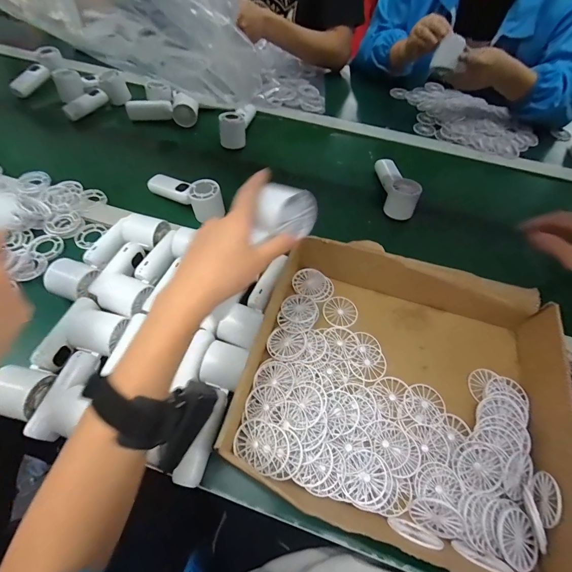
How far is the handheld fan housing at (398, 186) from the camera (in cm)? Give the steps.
Endpoints: (389, 159), (402, 221)
Real span ≈ 12.2 cm
Apparent span = sqrt((402 - 389)^2 + (221 - 159)^2) = 63 px
Focal length ≈ 320 px
Depth = focal length * real span / apparent span = 320 * 12.2 / 63 = 62.0 cm
